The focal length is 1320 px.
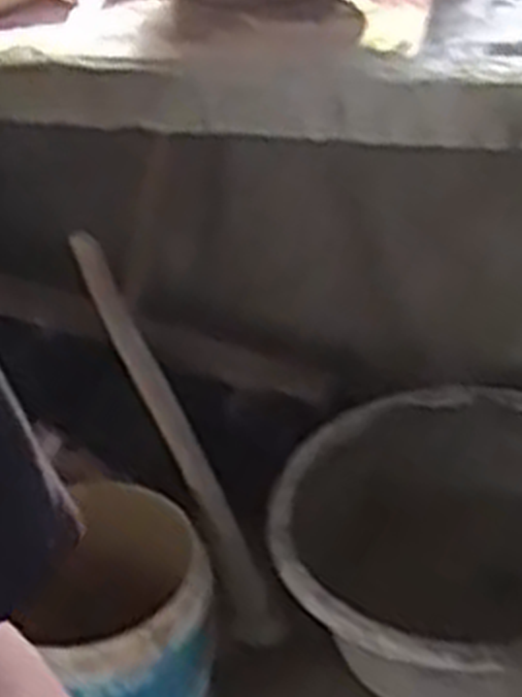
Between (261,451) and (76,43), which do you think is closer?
(76,43)

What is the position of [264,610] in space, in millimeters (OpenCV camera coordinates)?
(5, 357, 1818)

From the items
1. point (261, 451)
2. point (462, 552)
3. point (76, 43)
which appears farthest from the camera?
point (261, 451)

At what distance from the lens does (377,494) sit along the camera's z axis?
181.0 centimetres

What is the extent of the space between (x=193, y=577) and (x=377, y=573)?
0.274 metres

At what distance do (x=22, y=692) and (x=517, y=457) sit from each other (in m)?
1.476

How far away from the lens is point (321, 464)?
185.7 centimetres

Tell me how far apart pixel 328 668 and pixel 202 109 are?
81.4 centimetres

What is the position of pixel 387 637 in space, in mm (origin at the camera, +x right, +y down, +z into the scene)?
(145, 332, 1537)

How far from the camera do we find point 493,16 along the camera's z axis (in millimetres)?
1339

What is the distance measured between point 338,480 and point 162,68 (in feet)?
2.302

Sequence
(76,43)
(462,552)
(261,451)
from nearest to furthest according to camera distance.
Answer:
1. (76,43)
2. (462,552)
3. (261,451)

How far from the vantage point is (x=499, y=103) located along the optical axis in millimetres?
1219

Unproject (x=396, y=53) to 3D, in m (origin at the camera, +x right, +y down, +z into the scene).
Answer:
(0.132, -0.287, 1.269)

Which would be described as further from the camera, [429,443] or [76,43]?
[429,443]

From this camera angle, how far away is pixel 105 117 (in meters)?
1.401

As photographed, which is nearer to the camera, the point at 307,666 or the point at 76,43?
the point at 76,43

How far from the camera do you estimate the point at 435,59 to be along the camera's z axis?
4.067ft

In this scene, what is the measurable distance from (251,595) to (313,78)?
2.578 feet

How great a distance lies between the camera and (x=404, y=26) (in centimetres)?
130.1

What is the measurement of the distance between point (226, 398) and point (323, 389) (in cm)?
14.4

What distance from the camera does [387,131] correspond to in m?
1.309

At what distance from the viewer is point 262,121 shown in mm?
1327
